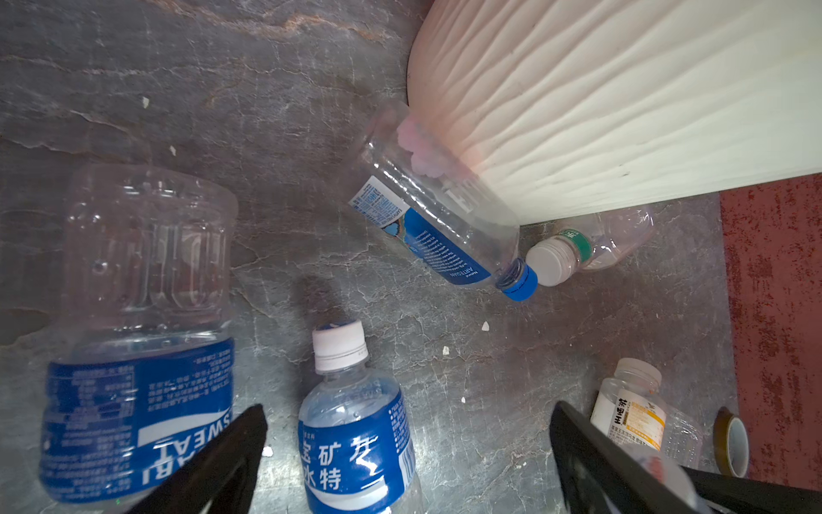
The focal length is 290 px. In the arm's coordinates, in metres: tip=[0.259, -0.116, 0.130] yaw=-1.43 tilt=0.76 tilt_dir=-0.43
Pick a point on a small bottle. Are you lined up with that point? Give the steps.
Small bottle: at (356, 427)
Where the gripper would land if lowered straight down: (341, 373)
Offset right in the image ≈ 0.004 m
Offset up in the image ≈ -0.023 m
Image right, in the arm's axes = (cos(yaw), sin(yaw)) = (cos(-1.43), sin(-1.43)) = (0.140, -0.990)
Image up, in the arm's axes = (-sin(yaw), cos(yaw)) = (0.990, 0.140)
Move = offset right × image right + offset up × image up = 0.004 × (0.140, -0.990) + (-0.023) × (0.990, 0.140) = (-0.022, -0.007) m
New position = tip + move = (0.259, -0.116) + (-0.022, -0.007) = (0.237, -0.123) m
Length of the move = √((-0.022)² + (-0.007)²) = 0.023 m
Lined up (within 0.02 m)? 0.023 ≥ 0.02, so no
